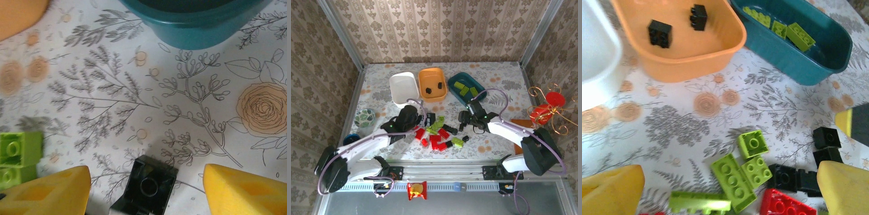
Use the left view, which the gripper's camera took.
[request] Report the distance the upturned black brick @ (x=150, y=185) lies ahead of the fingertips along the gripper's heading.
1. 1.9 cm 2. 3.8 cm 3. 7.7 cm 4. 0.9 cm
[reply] 1
